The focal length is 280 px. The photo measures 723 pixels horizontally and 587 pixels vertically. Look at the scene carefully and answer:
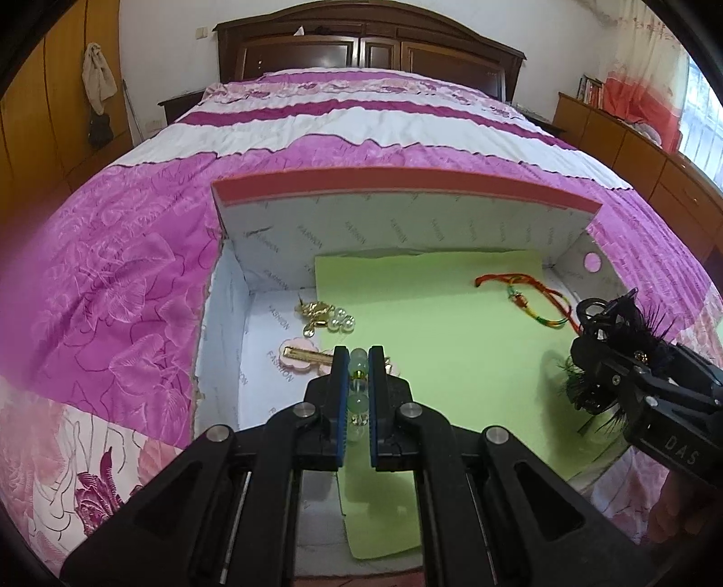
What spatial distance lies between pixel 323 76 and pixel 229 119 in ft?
2.39

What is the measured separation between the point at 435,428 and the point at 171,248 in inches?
8.81

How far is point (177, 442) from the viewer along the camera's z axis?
0.11m

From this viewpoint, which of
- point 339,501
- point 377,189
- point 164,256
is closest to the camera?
point 339,501

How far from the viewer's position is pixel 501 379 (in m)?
0.15

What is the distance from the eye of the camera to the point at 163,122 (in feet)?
4.59

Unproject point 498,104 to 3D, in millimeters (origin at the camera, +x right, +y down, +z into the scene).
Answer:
(737, -958, 1073)

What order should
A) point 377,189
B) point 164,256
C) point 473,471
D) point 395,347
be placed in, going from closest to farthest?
point 473,471 → point 377,189 → point 395,347 → point 164,256

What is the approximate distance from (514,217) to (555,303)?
3.35 inches

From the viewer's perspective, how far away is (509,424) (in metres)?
0.13

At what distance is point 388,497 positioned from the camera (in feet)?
0.34

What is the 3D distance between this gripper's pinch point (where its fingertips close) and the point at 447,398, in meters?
0.06

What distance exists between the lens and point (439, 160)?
0.35 m

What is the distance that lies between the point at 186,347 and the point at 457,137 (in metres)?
0.56

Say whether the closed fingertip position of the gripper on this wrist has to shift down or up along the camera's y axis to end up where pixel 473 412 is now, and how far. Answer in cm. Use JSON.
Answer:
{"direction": "down", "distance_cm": 3.4}

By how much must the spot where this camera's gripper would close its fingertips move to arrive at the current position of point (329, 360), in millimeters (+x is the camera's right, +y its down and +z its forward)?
(-15, 3, 13)

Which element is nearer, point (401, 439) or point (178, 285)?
point (401, 439)

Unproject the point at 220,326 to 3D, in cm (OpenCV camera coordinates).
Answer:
(-6.7, 1.9, 12.3)

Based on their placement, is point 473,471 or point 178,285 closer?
point 473,471

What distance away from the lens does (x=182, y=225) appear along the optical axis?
200 mm

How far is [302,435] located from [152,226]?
0.23 meters

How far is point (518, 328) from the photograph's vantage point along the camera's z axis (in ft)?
0.56

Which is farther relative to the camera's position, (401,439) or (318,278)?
(318,278)

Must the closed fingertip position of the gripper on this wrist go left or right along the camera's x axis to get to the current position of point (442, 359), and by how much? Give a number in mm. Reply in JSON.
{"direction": "right", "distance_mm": 51}

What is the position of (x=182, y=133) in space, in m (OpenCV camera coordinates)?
(-0.410, -0.364, 0.482)

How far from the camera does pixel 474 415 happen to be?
5.20 inches

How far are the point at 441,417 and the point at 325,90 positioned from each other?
1103mm
